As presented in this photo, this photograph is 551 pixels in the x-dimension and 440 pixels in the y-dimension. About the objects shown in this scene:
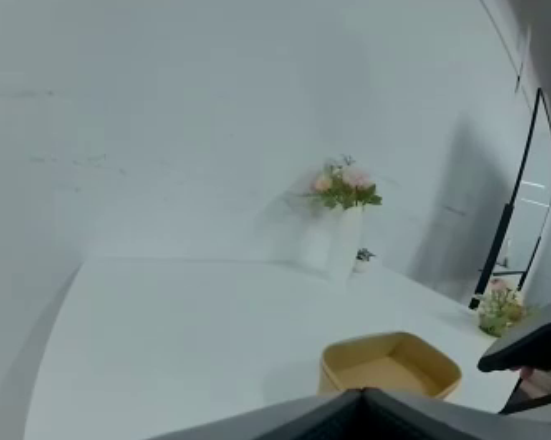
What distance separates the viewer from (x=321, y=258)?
0.75 meters

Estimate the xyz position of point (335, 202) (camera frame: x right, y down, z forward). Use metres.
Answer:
(0.148, -0.047, 0.632)

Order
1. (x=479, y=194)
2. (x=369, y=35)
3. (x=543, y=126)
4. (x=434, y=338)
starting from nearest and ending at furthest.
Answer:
(x=434, y=338) < (x=369, y=35) < (x=543, y=126) < (x=479, y=194)

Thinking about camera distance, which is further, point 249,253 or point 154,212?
point 249,253

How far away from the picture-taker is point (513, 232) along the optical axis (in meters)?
0.82

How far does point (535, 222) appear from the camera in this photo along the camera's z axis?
3.470 feet

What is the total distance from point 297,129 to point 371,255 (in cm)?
42.9

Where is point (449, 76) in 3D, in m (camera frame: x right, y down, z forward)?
(0.651, -0.635, 0.824)

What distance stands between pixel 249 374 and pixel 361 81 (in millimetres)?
758

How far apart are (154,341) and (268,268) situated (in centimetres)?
35.4

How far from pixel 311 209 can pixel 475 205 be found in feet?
3.76

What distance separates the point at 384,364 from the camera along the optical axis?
27.8 cm

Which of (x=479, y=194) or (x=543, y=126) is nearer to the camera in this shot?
(x=543, y=126)

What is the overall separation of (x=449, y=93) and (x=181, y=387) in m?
1.24

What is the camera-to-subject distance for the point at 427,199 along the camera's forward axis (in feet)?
3.04

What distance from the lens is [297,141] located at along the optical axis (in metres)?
0.64

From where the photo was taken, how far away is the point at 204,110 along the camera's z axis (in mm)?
545

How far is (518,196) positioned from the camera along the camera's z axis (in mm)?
755

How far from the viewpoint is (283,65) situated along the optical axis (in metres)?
0.58

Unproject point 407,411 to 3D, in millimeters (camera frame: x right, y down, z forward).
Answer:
(41, 65, 60)

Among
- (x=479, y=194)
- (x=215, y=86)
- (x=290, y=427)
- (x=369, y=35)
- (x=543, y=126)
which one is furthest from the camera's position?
(x=479, y=194)

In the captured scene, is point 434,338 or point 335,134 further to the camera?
point 335,134

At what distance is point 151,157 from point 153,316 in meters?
0.32
